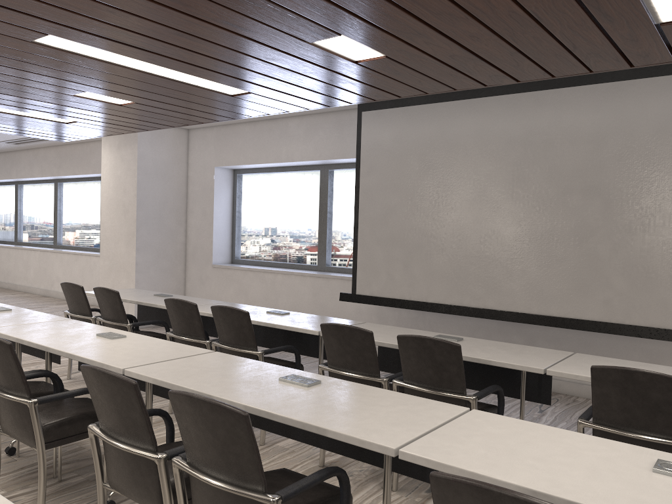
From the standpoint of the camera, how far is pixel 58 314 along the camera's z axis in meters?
9.30

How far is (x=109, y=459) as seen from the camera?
2.35m

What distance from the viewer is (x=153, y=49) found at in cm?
328

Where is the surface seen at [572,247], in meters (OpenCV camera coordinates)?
(1.97, -0.04, 4.84)

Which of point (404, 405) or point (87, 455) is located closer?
point (404, 405)

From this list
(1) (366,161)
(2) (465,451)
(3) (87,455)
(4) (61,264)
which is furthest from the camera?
(4) (61,264)

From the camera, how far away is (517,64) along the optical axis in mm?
3358

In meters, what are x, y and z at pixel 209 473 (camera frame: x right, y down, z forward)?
(-0.43, 0.74, 1.96)

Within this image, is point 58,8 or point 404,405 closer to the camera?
point 404,405

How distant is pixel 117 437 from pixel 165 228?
6.61 m

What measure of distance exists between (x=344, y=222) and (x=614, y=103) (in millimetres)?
3713

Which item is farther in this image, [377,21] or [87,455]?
[87,455]

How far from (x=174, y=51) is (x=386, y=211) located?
309 cm

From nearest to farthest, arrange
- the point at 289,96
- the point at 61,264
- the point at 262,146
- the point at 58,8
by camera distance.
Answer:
the point at 58,8
the point at 289,96
the point at 262,146
the point at 61,264

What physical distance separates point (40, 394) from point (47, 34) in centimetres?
199

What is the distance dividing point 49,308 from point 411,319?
262 inches

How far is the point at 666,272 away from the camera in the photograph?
14.5 feet

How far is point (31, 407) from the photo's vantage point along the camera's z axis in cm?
269

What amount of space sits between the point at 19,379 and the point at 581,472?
7.96 ft

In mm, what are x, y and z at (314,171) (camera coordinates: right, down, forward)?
(-289, -1091, 7873)

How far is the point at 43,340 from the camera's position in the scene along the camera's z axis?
3.38 metres

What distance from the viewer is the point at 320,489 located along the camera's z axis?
7.30 feet

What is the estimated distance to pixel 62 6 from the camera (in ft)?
8.75
